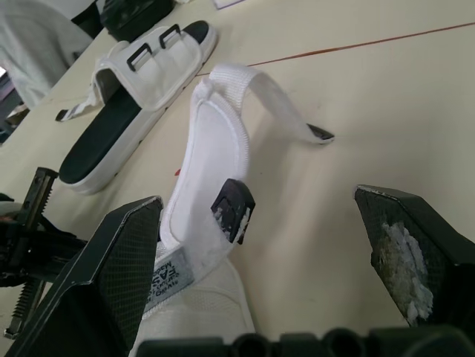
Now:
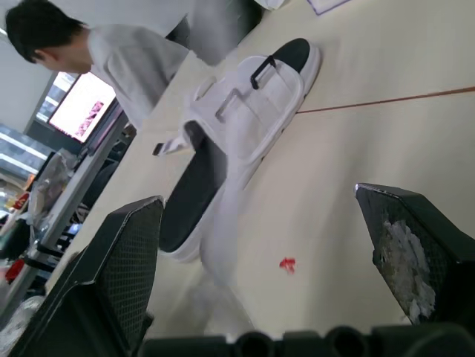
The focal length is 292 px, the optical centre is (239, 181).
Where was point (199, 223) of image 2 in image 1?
[105, 157]
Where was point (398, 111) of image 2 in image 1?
[264, 70]
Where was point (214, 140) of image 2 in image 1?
[124, 85]
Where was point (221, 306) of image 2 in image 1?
hidden
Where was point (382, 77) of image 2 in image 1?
[258, 50]
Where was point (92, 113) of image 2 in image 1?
out of view
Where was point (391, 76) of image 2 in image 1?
[263, 49]
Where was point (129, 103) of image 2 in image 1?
[25, 78]
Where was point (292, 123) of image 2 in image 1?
[191, 82]
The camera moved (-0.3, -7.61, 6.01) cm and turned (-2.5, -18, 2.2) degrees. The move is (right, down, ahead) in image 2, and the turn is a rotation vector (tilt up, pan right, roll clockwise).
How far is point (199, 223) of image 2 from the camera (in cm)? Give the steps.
Same point in image 1: (105, 157)
Lens distortion: small
With the camera's turn undone = (105, 157) rotated by (2.5, 18, -2.2) degrees = (204, 150)
Shift in y = 150 - 223 = -73 px
Pixels from centre = 150 - 181 = -31 px
Depth = (focal length * move down - pixels from centre * move ahead) / shift = (292 * (-7.61) - (-31) * 6.01) / (-73) = (-2222.12 - (-186.31)) / (-73) = -2035.81 / (-73) = 27.9 cm
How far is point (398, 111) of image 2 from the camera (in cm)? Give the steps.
Same point in image 1: (264, 70)
Lens distortion: small
With the camera's turn undone = (264, 70) rotated by (2.5, 18, -2.2) degrees = (359, 43)
Shift in y = 43 - 111 = -68 px
Pixels from centre = 43 - 181 = -138 px
Depth = (focal length * move down - pixels from centre * move ahead) / shift = (292 * (-7.61) - (-138) * 6.01) / (-68) = (-2222.12 - (-829.38)) / (-68) = -1392.74 / (-68) = 20.5 cm
